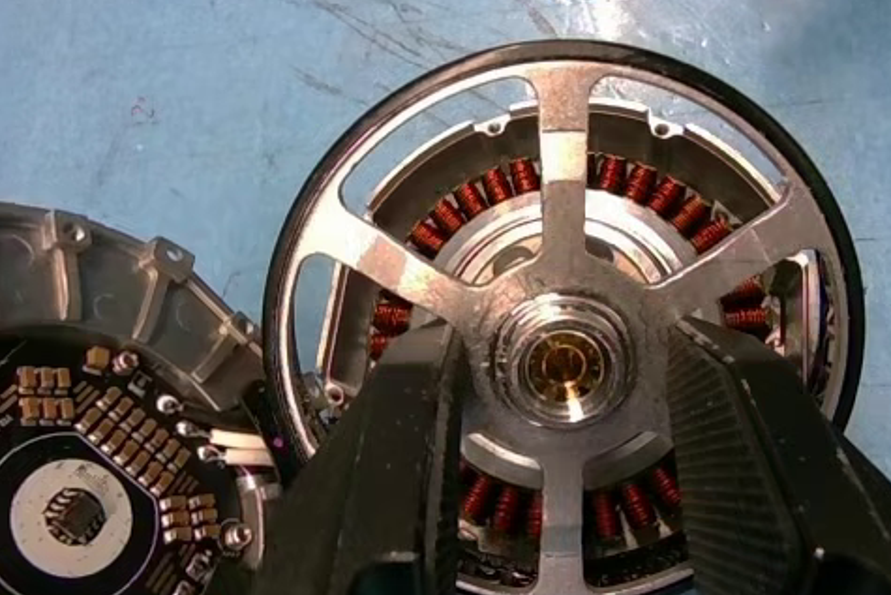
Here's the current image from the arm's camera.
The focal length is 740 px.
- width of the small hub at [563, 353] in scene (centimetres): 2
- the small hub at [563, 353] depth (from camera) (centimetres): 10
